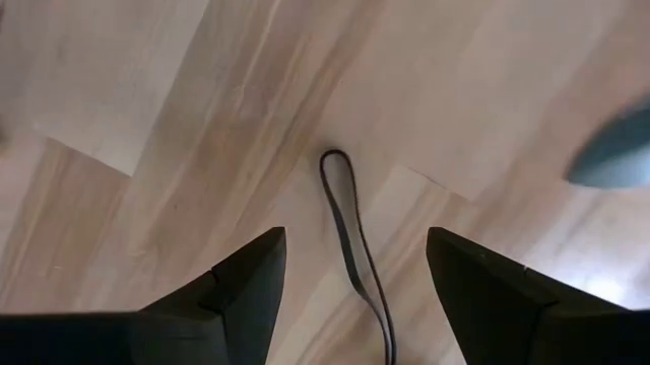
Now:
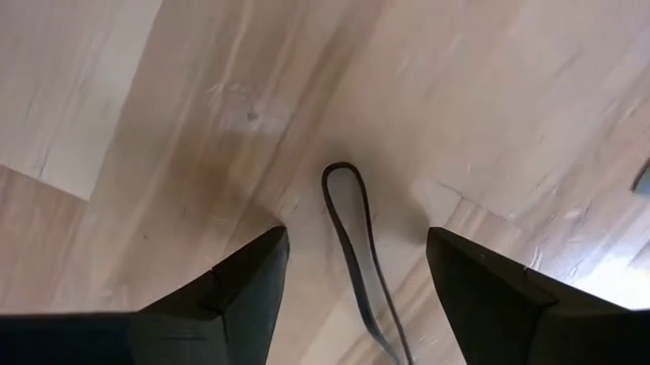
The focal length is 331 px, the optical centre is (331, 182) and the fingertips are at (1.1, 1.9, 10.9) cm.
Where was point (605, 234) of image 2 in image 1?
[546, 213]
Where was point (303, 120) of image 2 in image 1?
[305, 115]
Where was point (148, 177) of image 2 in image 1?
[181, 158]
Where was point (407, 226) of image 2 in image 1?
[387, 204]
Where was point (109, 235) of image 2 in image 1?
[146, 205]
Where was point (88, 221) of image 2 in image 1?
[130, 193]
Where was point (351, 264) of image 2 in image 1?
[342, 236]
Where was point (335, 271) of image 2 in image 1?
[328, 240]
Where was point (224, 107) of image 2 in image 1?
[244, 104]
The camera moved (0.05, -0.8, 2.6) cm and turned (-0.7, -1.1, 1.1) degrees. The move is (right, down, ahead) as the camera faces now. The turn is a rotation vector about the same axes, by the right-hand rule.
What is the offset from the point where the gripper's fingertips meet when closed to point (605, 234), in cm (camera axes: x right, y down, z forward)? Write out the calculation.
In image 1: (546, 213)
Lens distortion: small
With the camera's turn undone = (546, 213) rotated by (0.7, 1.1, -1.1) degrees = (555, 205)
Shift in x = 555 − 605 = -50 px
Pixels from centre = 555 − 331 = 224 px
Depth = (focal length × move right − pixels from centre × move ahead) / shift = (331 × 0.05 − 224 × 2.6) / (-50) = (16.55 − 582.4) / (-50) = -565.85 / (-50) = 11.3 cm
Right of the camera = (x − centre x) × depth / focal length = (605 − 331) × 11.3 / 331 = 9.4 cm
Down from the camera = (y − centre y) × depth / focal length = (234 − 182) × 11.3 / 331 = 1.8 cm
Offset = (right, down, depth) − fingertips = (9.4, 1.8, 11.3) − (1.1, 1.9, 10.9) = (8.3, -0.1, 0.4) cm
Between the fingers? no
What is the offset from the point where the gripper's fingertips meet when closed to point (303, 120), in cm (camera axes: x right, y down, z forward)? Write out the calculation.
In image 1: (305, 115)
Lens distortion: small
With the camera's turn undone = (305, 115) rotated by (0.7, 1.1, -1.1) degrees = (310, 111)
Shift in y = 111 − 120 = -9 px, too small to triangulate
Depth ≈ 9.5 cm
Right of the camera = (x − centre x) × depth / focal length = (303 − 331) × 9.5 / 331 = -0.8 cm
Down from the camera = (y − centre y) × depth / focal length = (120 − 182) × 9.5 / 331 = -1.8 cm
Offset = (right, down, depth) − fingertips = (-0.8, -1.8, 9.5) − (1.1, 1.9, 10.9) = (-1.9, -3.7, -1.4) cm
Between the fingers? no
